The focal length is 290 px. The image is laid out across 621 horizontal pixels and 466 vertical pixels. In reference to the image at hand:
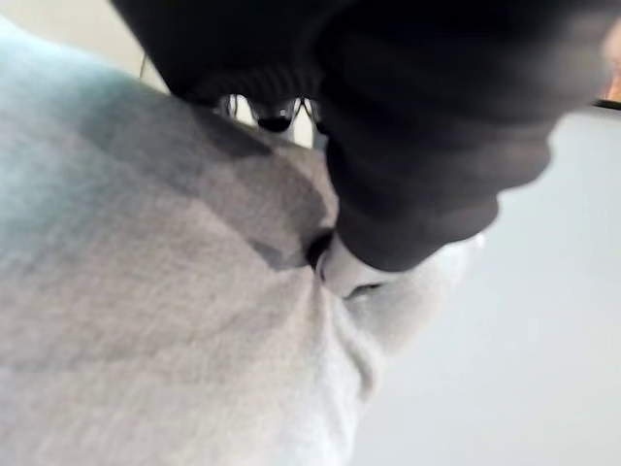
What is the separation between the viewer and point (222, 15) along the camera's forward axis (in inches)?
2.02

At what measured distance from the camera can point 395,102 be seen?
0.046m

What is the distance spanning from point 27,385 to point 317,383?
0.235 ft

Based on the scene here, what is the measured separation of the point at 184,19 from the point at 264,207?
0.150 feet

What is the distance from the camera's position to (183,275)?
79 mm

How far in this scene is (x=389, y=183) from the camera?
5.6cm

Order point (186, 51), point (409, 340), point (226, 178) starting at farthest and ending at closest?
1. point (409, 340)
2. point (226, 178)
3. point (186, 51)

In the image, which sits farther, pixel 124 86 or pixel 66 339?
pixel 124 86

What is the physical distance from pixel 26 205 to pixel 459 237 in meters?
0.100

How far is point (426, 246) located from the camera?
0.065 m

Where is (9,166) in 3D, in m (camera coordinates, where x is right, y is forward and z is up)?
(-0.074, 0.069, 0.018)

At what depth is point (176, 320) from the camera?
0.078 m

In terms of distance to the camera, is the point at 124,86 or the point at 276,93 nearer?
the point at 276,93

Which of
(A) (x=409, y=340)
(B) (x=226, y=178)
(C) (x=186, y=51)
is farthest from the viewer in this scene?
(A) (x=409, y=340)

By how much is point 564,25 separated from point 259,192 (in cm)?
7.0

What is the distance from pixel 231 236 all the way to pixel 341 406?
0.066 m

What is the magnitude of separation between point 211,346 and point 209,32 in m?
0.073

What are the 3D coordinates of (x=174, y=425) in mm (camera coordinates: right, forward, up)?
(-36, 73, -46)

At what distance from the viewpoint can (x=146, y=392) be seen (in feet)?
0.237

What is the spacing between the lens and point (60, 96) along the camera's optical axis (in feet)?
0.304

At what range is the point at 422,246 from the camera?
65mm

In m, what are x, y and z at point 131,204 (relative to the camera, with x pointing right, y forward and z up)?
(-0.049, 0.077, 0.010)

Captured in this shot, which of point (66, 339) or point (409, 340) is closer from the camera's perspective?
point (66, 339)
